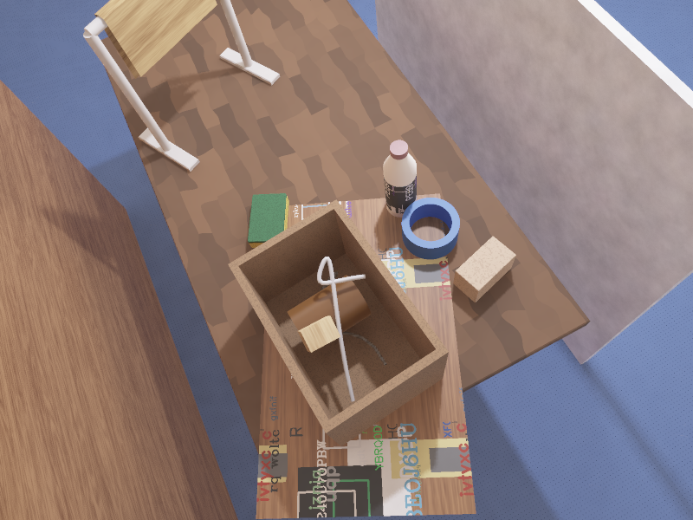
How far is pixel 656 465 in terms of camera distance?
1364 millimetres

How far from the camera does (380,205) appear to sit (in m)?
1.043

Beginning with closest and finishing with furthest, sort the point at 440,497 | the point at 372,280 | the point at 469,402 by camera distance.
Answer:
the point at 440,497 < the point at 372,280 < the point at 469,402

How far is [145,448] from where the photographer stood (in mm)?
1088

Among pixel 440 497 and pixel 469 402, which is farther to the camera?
pixel 469 402

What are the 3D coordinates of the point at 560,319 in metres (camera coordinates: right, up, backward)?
(0.365, -0.101, -0.912)

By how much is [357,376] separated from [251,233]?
1.103 ft

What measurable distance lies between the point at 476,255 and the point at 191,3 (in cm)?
69.5

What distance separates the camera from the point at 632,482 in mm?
1355

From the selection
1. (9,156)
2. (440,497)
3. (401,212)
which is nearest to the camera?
(440,497)

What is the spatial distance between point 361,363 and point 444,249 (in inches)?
9.85

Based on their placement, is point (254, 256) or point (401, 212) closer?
point (254, 256)

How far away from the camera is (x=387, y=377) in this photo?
90.0 cm

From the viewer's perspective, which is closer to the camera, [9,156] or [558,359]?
[9,156]

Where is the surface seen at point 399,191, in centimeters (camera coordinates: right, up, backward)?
(9.4, 12.0, -94.4)

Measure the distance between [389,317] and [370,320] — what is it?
34mm

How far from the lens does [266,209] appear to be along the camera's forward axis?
40.81 inches

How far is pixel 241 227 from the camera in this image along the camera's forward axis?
106.1 cm

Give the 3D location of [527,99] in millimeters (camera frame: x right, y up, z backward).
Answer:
(375, 334, -1113)

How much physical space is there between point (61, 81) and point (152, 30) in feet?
4.967

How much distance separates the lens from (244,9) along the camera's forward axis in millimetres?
1321

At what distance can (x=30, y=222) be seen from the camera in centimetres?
108.4

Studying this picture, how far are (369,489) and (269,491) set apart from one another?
0.520 feet
